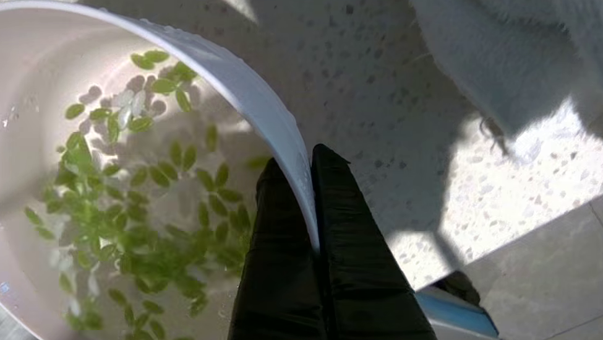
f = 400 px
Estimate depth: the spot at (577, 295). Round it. ~127 centimeters
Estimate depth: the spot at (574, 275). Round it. ~124 centimeters
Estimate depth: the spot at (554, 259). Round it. ~123 centimeters
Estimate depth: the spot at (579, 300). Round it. ~127 centimeters
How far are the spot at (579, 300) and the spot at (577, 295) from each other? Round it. ~2 centimeters
